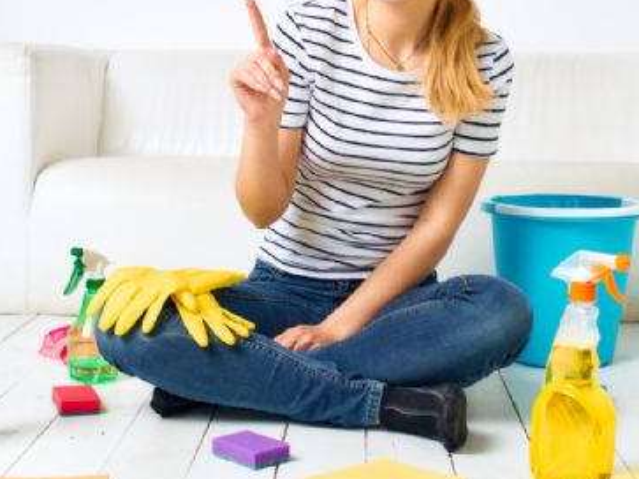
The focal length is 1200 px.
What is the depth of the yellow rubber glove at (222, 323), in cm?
163.9
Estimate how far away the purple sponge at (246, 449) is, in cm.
154.1
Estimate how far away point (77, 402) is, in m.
1.74
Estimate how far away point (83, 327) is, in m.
1.95
